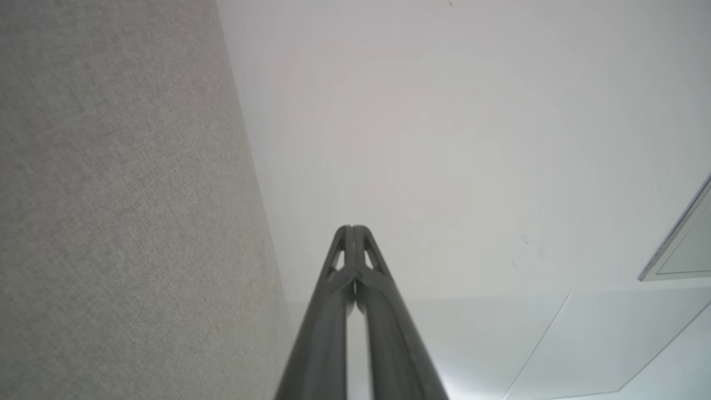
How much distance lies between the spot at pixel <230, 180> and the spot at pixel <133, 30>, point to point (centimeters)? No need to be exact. It's about 14 centimeters.
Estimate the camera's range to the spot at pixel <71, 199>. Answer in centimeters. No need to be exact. Close to 13 centimeters.
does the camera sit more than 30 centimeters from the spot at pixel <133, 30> no
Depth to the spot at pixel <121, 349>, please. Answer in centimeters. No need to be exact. Around 15 centimeters.
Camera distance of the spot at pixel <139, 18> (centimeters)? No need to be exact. The depth is 18 centimeters.
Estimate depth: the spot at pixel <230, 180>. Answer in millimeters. Roughly 273 millimeters.
